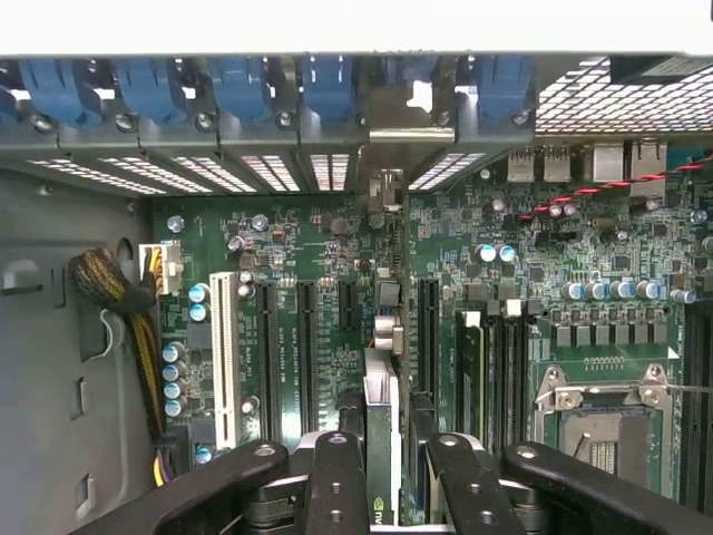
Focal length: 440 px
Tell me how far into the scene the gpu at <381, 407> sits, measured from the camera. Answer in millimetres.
Around 133 mm
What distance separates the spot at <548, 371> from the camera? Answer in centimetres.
Around 22.9 cm
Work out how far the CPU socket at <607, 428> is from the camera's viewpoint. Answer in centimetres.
Around 23.1 cm
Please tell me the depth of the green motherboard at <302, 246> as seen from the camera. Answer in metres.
Around 0.221 m
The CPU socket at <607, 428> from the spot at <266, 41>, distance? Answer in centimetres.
Around 24.9 cm
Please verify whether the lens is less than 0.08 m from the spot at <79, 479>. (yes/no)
No
